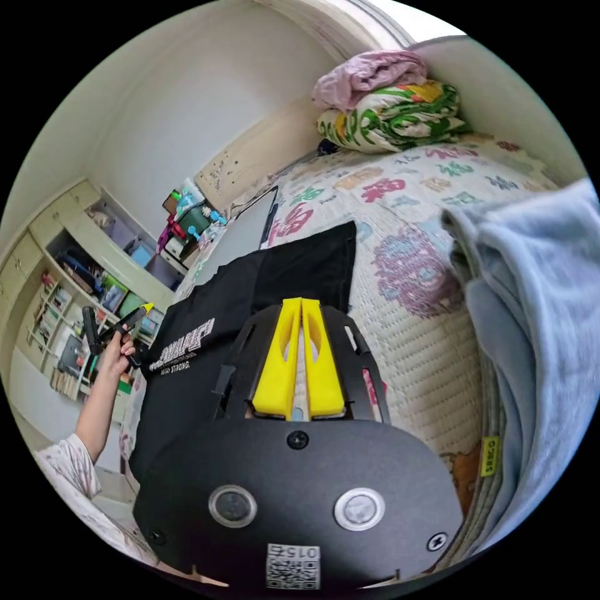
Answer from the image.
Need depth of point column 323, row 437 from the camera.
47 mm from the camera.
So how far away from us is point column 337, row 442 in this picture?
Roughly 45 mm.
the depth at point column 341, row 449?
Maybe 43 mm.
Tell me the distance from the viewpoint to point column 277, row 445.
Around 45 mm.
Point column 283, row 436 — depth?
About 47 mm.
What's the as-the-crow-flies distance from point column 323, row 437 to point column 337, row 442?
It comes to 5 mm.
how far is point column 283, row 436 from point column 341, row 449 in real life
That's roughly 19 mm.
